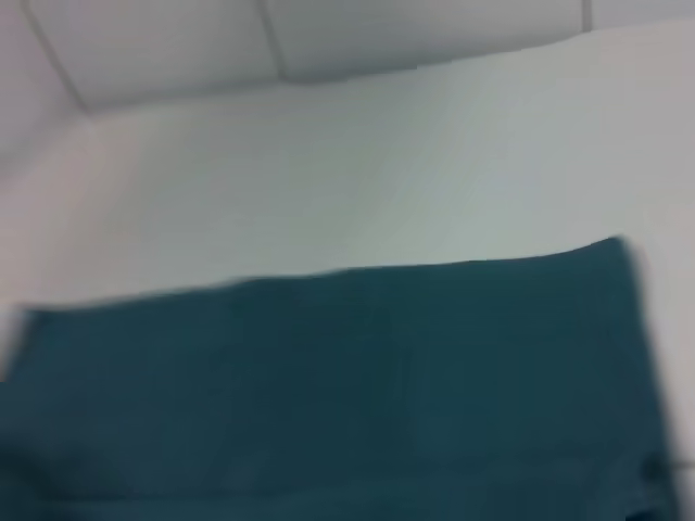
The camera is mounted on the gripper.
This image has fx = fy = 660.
Operator: Find out if the spot at pixel (591,322) is farther than 22 cm from the camera
Yes or no?
Robot: Yes.
Operator: delta depth the spot at pixel (72,444) vs the spot at pixel (677,453)?
Robot: ~12.5 cm.
Operator: How much distance separates the camera from the spot at pixel (651,440)?
Robot: ~33.1 cm.
